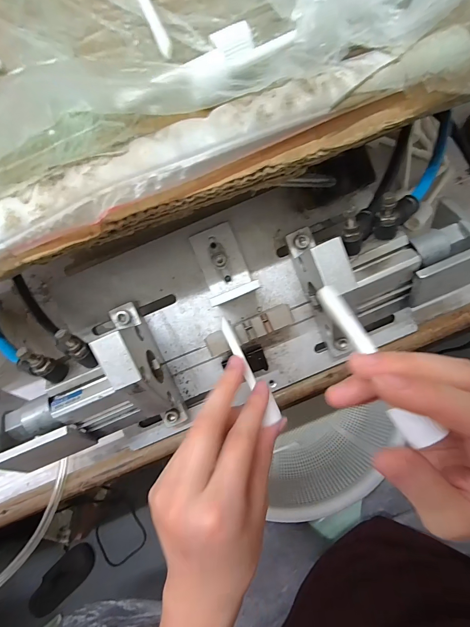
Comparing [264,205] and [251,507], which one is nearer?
[251,507]

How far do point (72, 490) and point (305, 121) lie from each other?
34.0 cm

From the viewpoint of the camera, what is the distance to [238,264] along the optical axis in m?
0.269

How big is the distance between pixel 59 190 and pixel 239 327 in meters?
0.137

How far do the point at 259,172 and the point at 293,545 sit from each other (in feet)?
1.453

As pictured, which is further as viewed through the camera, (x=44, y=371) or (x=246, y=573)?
(x=44, y=371)

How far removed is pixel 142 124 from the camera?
0.657 feet

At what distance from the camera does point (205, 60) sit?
0.183 meters

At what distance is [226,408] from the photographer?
190 mm

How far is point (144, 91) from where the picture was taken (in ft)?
0.601

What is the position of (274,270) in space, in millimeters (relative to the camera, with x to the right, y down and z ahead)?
(35, -35, 275)

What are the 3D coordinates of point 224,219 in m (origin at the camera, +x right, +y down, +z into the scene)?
(-0.008, -0.076, 0.272)

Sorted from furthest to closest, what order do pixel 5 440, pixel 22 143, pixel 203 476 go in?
pixel 5 440 → pixel 22 143 → pixel 203 476

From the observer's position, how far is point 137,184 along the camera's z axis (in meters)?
0.170

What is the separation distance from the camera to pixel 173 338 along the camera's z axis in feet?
0.913

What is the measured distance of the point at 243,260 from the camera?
0.270 m

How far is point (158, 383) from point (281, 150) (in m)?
0.175

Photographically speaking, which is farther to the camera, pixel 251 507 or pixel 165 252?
pixel 165 252

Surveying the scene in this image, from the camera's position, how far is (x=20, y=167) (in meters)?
0.203

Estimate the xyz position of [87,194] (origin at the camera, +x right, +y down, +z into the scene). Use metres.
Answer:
(-0.075, -0.059, 0.174)

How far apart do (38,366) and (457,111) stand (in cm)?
45.5

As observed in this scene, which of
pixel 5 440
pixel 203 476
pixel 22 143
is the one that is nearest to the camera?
pixel 203 476

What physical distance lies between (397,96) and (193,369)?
231 millimetres
